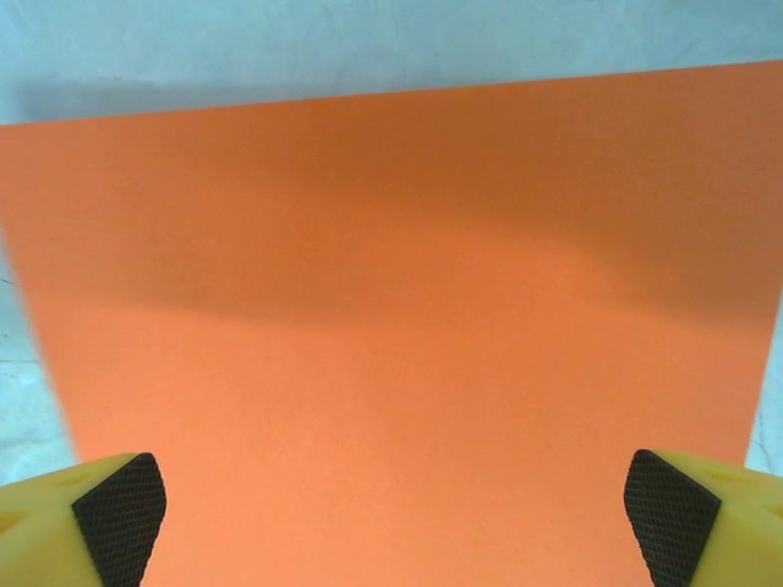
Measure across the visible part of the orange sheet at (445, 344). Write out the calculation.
True span ≈ 19.7 cm
Edge pixels: (53, 377), (772, 318)
Apparent span = √((772 − 53)² + (377 − 318)²) = 721 px
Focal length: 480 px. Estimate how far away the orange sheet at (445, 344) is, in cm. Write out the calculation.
Depth = focal length × true span ÷ apparent span = 480 × 19.7 ÷ 721 = 13.1 cm
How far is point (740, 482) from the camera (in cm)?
7.3
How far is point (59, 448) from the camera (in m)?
0.160
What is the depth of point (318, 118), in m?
0.111
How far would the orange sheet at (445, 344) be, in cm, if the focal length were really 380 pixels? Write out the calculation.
Depth = focal length × true span ÷ apparent span = 380 × 19.7 ÷ 721 = 10.4 cm
